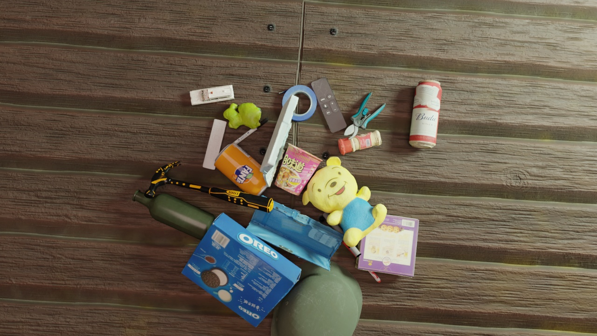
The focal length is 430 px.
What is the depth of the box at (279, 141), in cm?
102.9
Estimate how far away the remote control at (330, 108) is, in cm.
113.1
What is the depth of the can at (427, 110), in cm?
110.5
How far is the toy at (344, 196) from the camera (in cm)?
106.5
